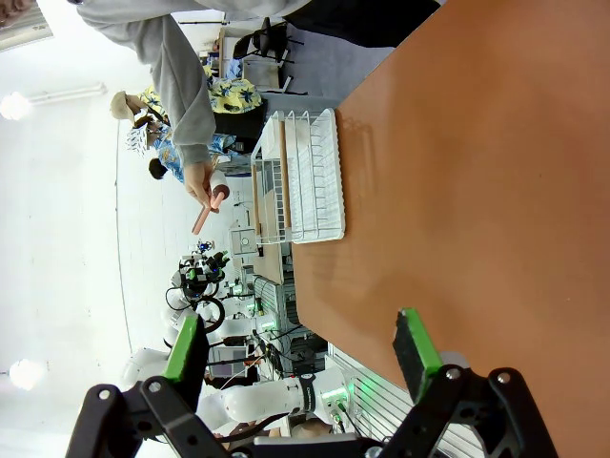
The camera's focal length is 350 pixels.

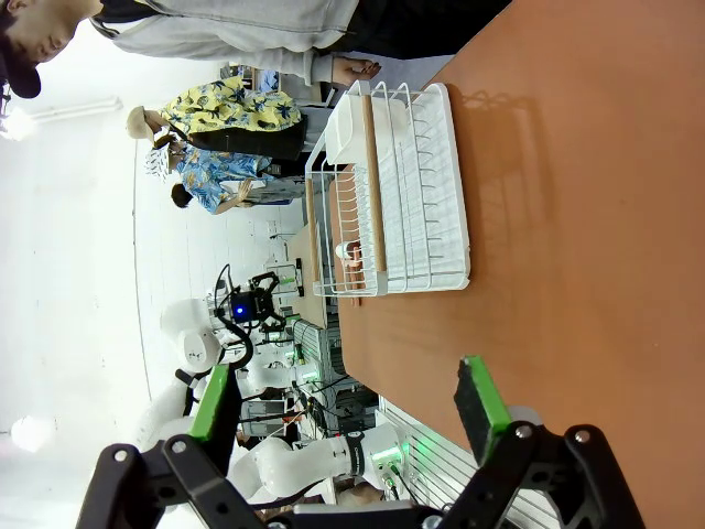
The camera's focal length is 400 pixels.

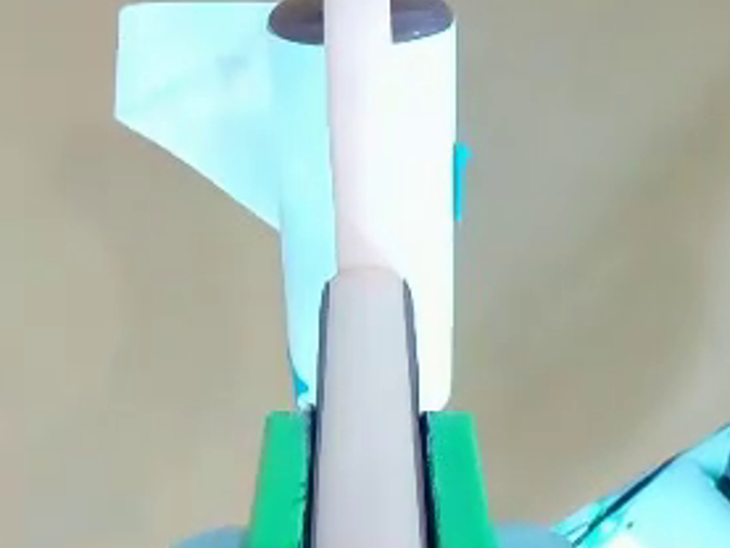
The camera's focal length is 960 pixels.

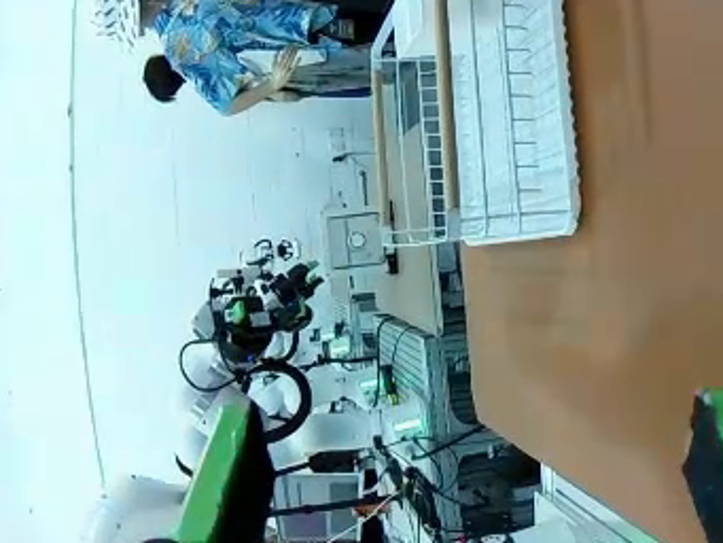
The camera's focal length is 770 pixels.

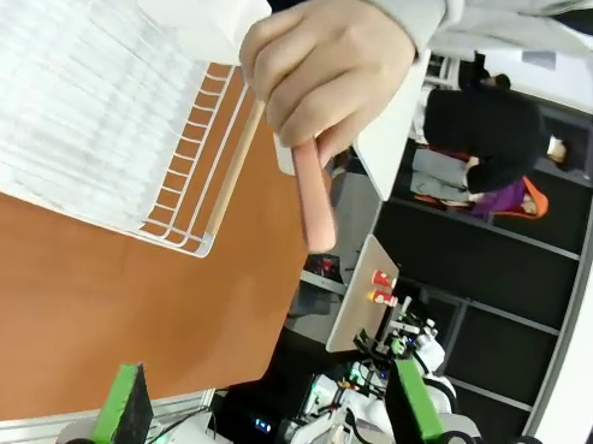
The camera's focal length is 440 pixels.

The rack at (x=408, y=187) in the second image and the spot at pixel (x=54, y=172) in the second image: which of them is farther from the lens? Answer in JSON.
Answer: {"answer": "spot at pixel (x=54, y=172) in the second image"}
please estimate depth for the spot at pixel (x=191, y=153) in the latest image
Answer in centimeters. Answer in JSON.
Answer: {"answer_cm": 65}
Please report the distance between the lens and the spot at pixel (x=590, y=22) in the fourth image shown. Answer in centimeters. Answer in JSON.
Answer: {"answer_cm": 74}
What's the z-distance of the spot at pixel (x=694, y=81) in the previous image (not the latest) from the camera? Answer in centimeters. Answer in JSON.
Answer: {"answer_cm": 55}
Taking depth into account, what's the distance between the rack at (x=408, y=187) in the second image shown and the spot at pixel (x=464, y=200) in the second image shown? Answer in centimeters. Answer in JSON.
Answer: {"answer_cm": 20}
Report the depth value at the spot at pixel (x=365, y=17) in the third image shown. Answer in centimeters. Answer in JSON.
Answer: {"answer_cm": 15}
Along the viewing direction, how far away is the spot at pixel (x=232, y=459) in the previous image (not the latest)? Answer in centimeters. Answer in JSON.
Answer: {"answer_cm": 13}
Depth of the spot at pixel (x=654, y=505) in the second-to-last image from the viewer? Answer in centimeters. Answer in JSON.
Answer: {"answer_cm": 68}
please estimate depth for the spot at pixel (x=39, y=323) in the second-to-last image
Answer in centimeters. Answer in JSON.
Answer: {"answer_cm": 379}
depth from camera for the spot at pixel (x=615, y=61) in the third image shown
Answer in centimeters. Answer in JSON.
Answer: {"answer_cm": 49}
